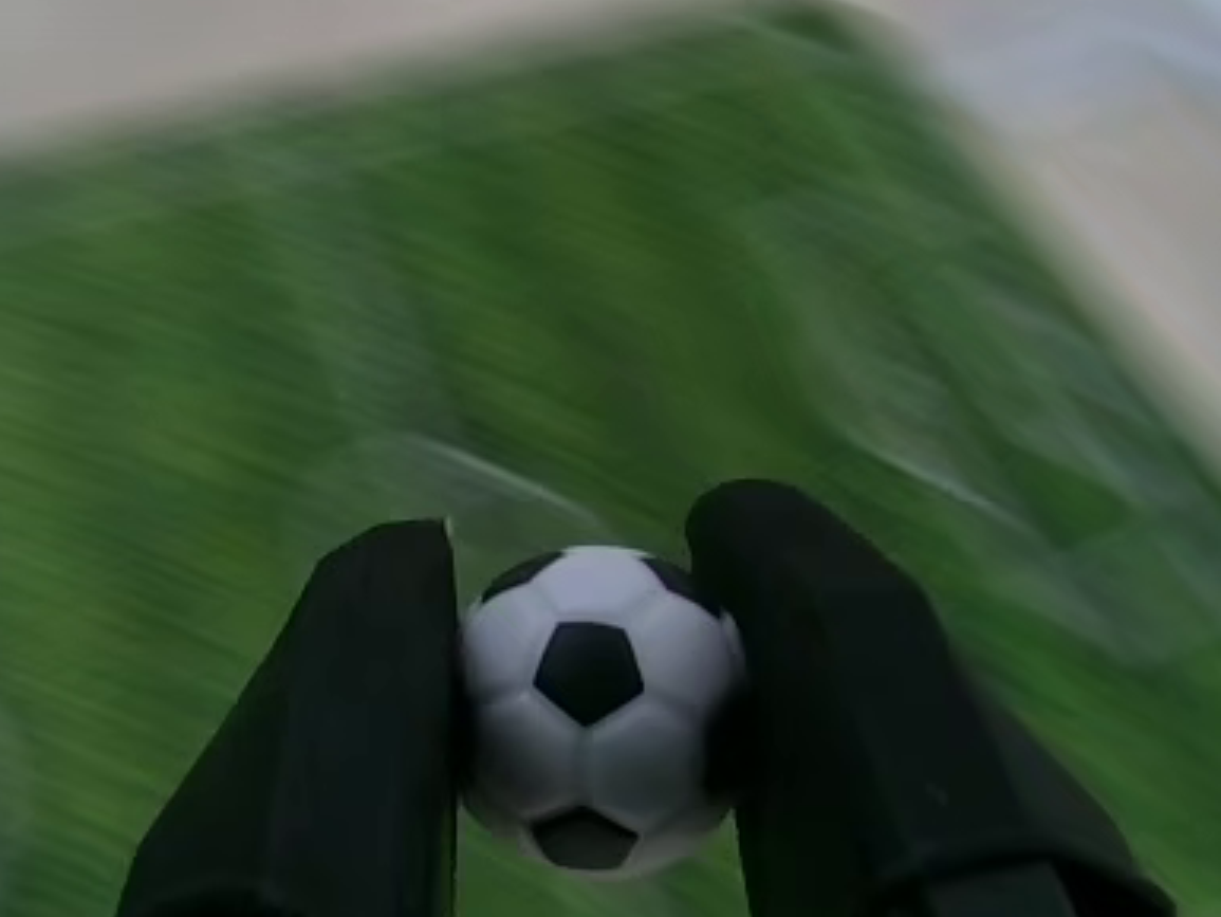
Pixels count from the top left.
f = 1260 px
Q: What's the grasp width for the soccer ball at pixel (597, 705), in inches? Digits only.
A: 0.7
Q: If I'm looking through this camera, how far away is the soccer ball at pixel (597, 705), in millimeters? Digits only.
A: 81
